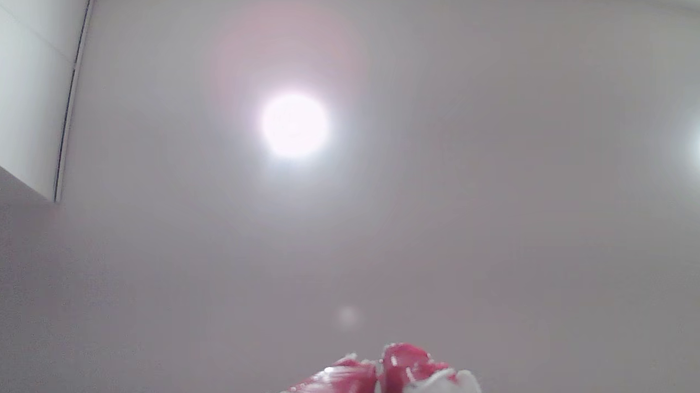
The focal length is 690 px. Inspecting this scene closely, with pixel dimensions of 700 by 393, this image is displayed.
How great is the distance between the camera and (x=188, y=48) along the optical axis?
1006 millimetres

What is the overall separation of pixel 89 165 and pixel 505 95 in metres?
0.629

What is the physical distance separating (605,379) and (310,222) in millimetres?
479

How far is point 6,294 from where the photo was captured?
0.919 meters

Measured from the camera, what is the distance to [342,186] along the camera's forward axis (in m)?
0.952

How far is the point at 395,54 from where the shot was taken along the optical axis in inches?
39.37

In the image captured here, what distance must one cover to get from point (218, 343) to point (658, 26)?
87.7 centimetres

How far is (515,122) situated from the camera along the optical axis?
3.198ft

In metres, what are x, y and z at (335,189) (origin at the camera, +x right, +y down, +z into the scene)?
(-0.020, -0.010, 0.951)

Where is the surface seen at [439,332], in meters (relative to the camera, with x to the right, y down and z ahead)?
(0.122, 0.183, 0.901)

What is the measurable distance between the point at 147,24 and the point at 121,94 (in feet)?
0.407

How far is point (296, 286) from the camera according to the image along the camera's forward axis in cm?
92.0

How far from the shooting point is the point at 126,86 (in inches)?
39.08

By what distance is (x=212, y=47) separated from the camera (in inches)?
39.58

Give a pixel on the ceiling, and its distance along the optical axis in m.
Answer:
(455, 233), 0.935 m
